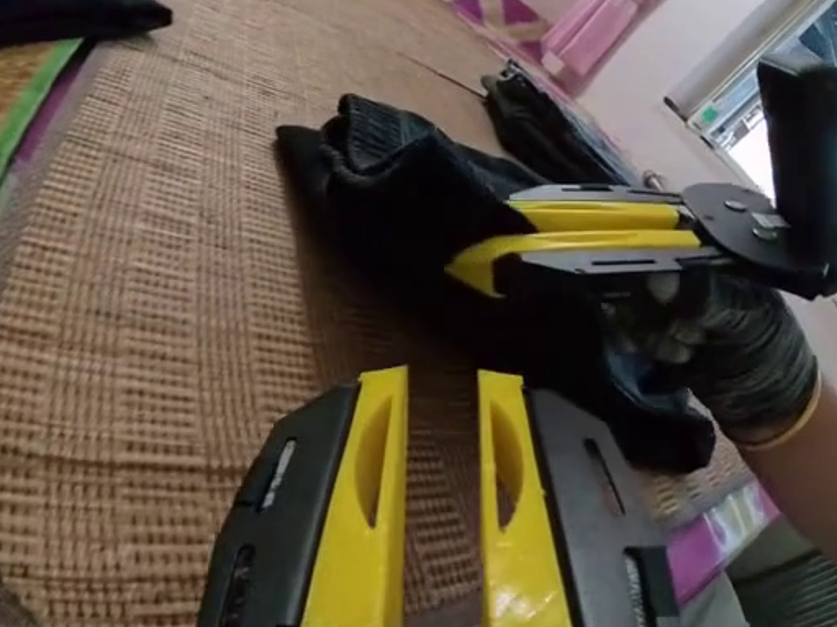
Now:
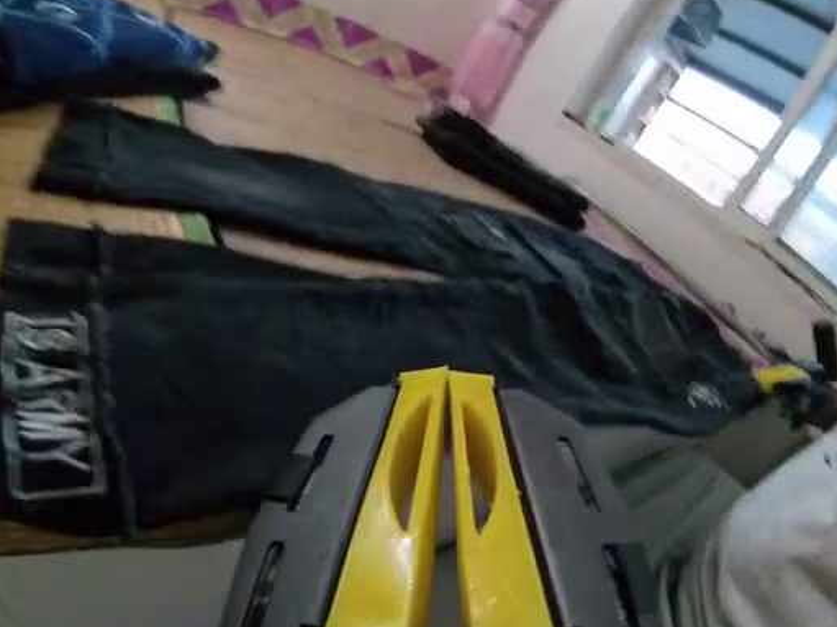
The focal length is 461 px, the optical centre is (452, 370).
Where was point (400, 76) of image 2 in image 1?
[490, 20]
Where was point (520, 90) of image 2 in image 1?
[622, 63]
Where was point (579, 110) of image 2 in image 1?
[683, 101]
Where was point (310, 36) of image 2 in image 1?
out of view
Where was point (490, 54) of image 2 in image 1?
[598, 17]
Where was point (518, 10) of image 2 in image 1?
out of view
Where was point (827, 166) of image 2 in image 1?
out of view
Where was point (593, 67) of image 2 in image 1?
[711, 59]
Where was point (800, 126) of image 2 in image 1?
out of view
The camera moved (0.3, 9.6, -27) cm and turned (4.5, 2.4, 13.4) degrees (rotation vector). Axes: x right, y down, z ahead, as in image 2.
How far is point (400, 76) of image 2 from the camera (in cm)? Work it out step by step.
In image 1: (490, 20)
Lens distortion: too large to triangulate
Depth by eye ≈ 213.2 cm
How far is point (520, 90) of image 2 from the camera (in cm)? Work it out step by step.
In image 1: (622, 63)
Lens distortion: too large to triangulate
Depth by eye ≈ 205.1 cm
